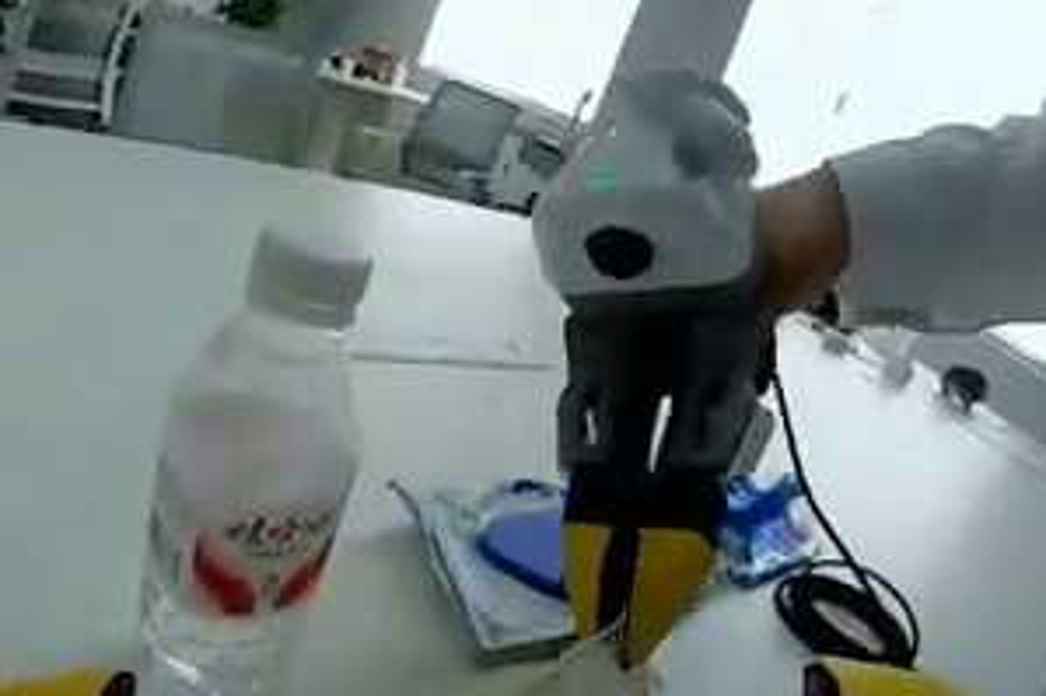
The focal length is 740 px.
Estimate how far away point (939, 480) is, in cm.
83.5
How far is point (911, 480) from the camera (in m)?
0.788
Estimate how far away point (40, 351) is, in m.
0.404
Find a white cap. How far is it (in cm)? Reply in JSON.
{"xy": [313, 281], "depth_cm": 18.6}
